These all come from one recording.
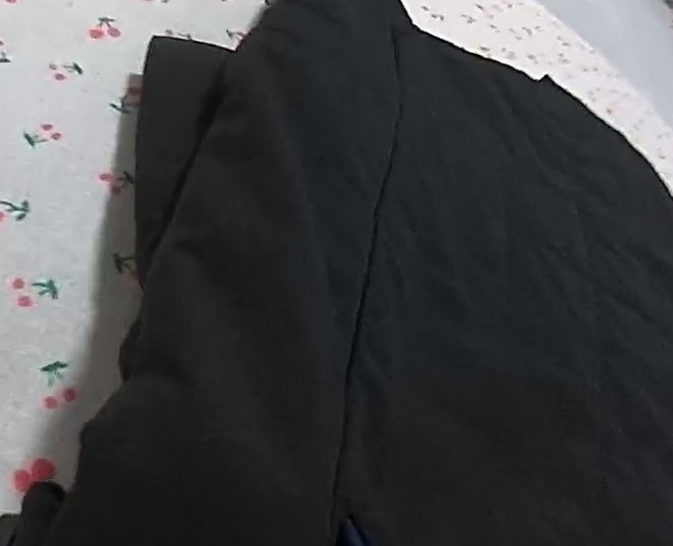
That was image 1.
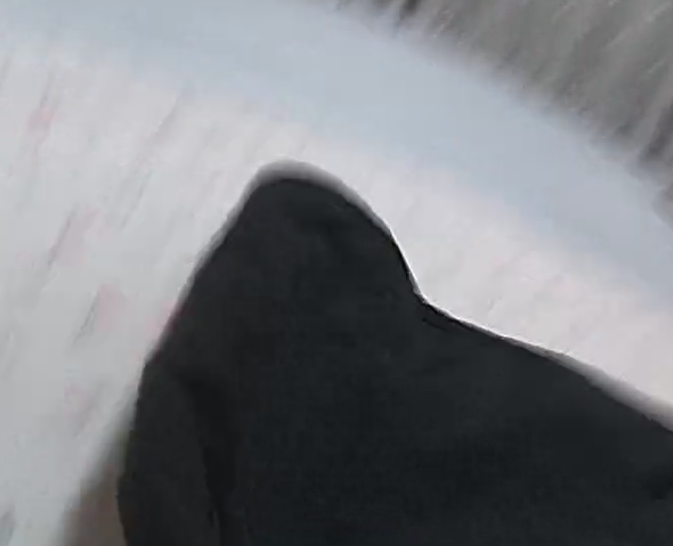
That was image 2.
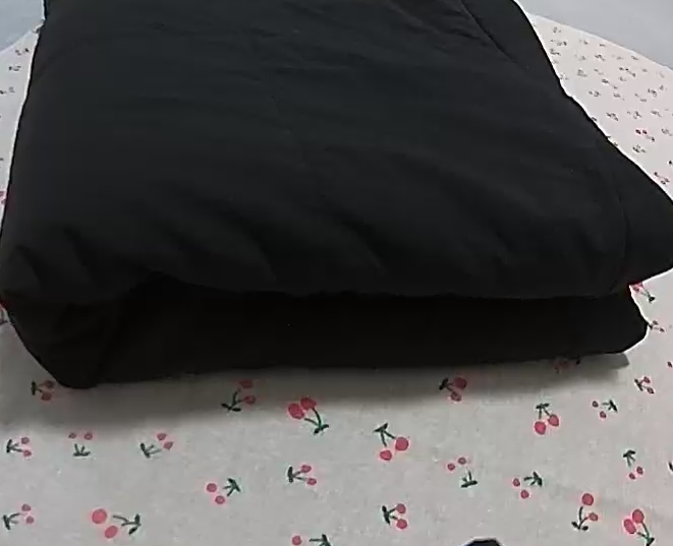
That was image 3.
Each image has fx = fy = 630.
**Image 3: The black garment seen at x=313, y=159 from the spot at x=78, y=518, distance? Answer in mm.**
Approximately 157 mm.

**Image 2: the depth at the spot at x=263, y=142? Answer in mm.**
Its depth is about 378 mm.

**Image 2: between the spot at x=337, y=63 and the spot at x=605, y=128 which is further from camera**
My answer is the spot at x=605, y=128.

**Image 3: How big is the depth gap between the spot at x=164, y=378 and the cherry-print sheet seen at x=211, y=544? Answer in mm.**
49 mm, approximately.

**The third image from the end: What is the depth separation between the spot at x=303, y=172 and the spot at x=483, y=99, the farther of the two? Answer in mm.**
The gap is 146 mm.

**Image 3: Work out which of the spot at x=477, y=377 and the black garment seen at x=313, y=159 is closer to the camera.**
The black garment seen at x=313, y=159 is nearer the lens.

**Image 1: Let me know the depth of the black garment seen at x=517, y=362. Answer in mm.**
Roughly 230 mm.

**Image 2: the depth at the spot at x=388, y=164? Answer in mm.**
Around 456 mm.

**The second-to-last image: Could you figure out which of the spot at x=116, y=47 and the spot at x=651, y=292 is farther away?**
The spot at x=651, y=292 is more distant.

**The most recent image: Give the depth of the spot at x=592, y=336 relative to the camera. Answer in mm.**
Somewhere near 278 mm.

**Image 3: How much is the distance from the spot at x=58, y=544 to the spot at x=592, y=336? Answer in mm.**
245 mm or so.

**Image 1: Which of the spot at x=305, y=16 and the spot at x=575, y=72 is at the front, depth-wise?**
It's the spot at x=305, y=16.

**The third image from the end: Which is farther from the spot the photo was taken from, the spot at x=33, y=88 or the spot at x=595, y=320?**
My answer is the spot at x=595, y=320.

